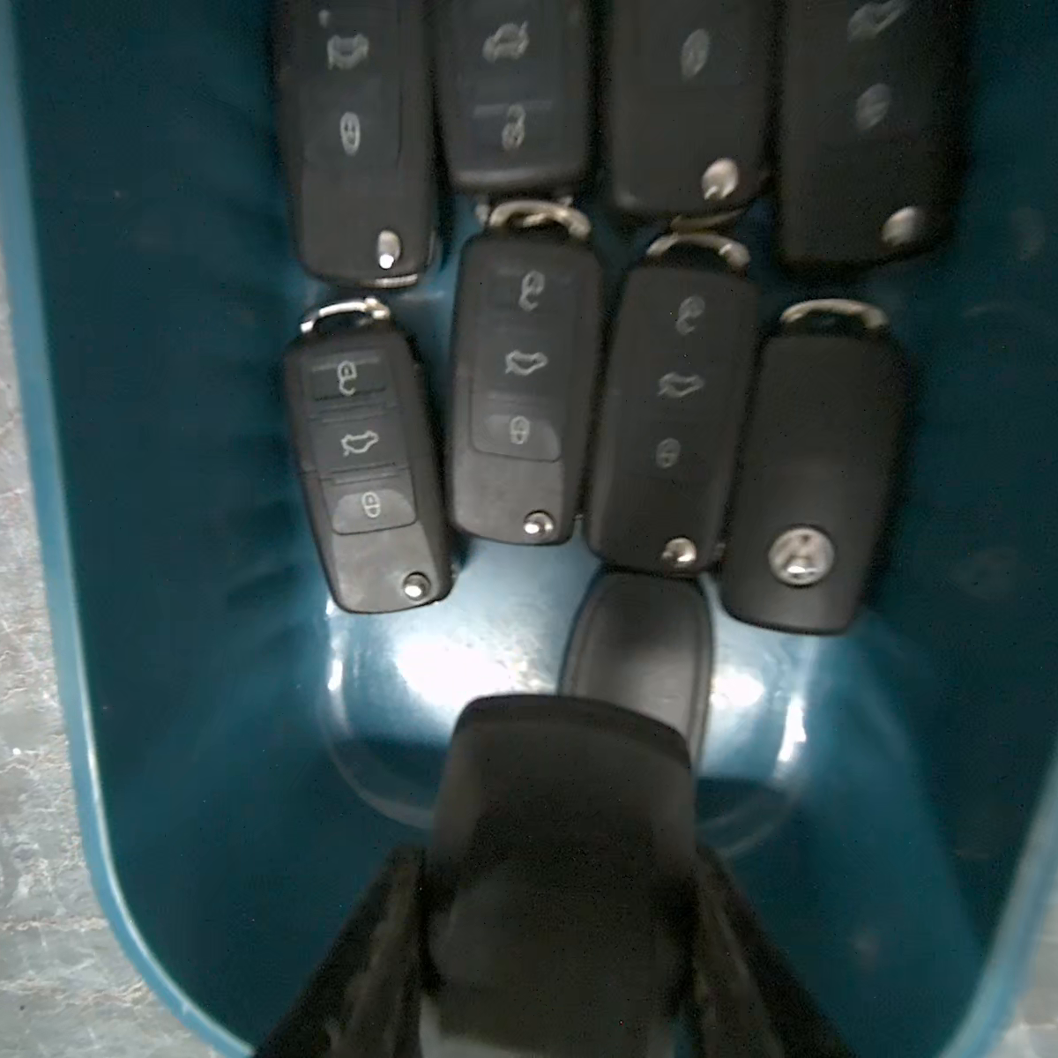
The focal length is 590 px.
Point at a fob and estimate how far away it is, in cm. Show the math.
Pixel: (684, 336)
Endpoints: (605, 389), (743, 414)
Span in the image = √((743 − 605)² + (414 − 389)²) = 140 px
True span ≈ 3.0 cm
Distance = focal length × true span ÷ span in the image = 590 × 3.0 ÷ 140 = 12.6 cm
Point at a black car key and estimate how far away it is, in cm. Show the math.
Pixel: (349, 372)
Endpoints: (298, 468), (433, 444)
Span in the image = √((433 − 298)² + (468 − 444)²) = 137 px
True span ≈ 3.3 cm
Distance = focal length × true span ÷ span in the image = 590 × 3.3 ÷ 137 = 14.2 cm
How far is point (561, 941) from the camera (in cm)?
7.7
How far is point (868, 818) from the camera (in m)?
0.13
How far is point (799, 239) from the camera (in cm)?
11.9
